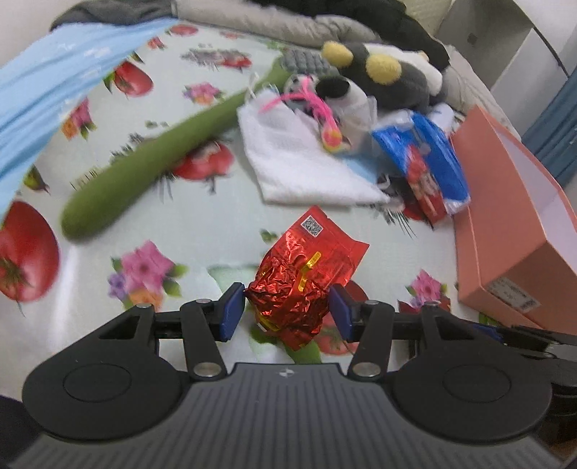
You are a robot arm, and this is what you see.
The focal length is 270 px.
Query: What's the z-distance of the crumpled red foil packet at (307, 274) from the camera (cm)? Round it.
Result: 15 centimeters
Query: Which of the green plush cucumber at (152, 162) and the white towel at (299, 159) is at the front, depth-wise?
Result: The green plush cucumber
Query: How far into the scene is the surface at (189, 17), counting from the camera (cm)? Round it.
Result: 47 centimeters
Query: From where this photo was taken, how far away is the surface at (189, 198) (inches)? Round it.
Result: 9 inches
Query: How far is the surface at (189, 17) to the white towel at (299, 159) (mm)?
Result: 534 millimeters
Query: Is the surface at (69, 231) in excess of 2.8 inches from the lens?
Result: Yes
